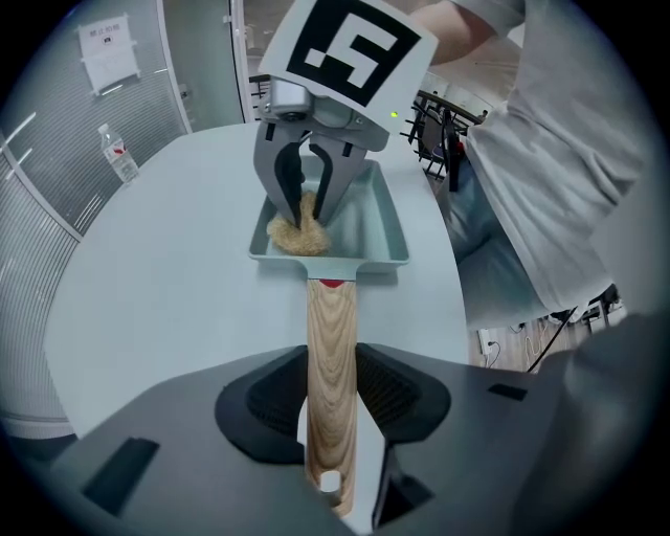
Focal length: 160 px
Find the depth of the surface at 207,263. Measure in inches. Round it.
about 6 inches
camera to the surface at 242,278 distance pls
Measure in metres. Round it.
about 0.16 metres
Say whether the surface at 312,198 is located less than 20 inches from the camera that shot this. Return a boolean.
true
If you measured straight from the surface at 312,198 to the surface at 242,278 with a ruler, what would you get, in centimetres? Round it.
about 12 centimetres
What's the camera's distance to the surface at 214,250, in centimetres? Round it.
about 17 centimetres
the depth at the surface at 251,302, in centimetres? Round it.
about 15 centimetres
